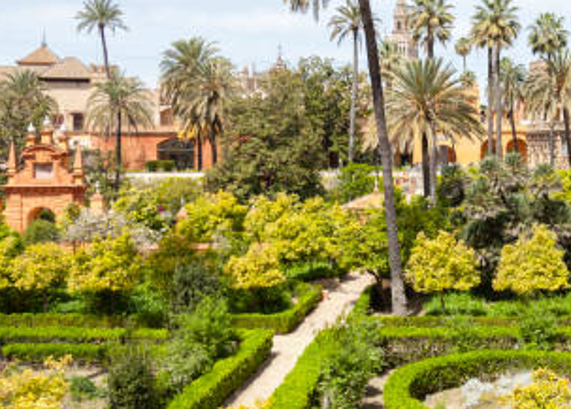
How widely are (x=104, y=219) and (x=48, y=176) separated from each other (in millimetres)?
12469

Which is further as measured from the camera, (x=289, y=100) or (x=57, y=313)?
(x=289, y=100)

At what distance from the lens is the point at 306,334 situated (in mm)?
27371

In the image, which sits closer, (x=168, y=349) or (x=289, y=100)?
(x=168, y=349)

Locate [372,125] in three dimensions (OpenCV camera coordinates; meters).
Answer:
(5.69, -5.15, 49.59)

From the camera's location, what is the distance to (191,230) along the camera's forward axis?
39845 mm

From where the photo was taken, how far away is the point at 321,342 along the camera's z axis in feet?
71.8

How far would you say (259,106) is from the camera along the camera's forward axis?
55.5 meters

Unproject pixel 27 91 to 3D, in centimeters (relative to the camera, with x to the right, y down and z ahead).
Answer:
(-2141, -940, 6580)

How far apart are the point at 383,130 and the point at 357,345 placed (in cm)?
990

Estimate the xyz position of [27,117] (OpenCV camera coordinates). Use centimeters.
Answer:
(-2031, -683, 6234)

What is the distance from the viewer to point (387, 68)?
6829 cm

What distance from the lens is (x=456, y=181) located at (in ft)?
118

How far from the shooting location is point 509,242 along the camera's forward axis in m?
30.9

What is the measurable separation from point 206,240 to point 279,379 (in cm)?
1891

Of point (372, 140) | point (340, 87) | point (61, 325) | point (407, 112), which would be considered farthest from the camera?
point (340, 87)

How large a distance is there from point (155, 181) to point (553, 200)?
39.5 meters

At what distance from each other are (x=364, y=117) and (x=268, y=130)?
19884mm

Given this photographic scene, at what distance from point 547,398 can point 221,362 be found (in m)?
11.4

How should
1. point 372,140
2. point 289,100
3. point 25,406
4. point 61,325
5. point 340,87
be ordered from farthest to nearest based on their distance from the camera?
point 340,87, point 289,100, point 372,140, point 61,325, point 25,406

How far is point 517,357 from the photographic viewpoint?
21.1m

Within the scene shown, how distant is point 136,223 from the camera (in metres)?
41.1

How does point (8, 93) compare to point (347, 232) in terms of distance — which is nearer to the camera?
point (347, 232)
